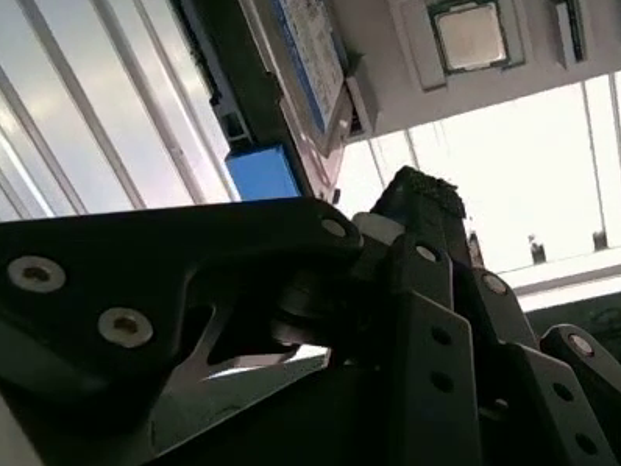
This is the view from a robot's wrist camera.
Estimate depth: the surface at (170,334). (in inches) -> 3.2
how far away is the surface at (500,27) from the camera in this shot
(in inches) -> 12.1
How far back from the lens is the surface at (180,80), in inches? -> 14.4
